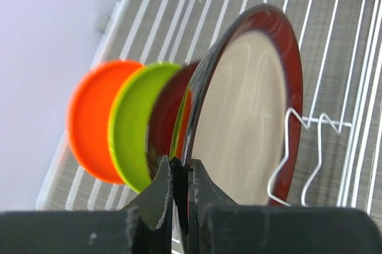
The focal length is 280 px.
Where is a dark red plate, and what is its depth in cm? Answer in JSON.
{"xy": [165, 116], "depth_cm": 24.3}
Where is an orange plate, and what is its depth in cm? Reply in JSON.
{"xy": [91, 123], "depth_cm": 30.8}
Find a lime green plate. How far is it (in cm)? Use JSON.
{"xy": [134, 123], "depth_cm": 27.8}
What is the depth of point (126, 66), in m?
0.334
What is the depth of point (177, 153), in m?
0.139
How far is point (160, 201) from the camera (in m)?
0.087
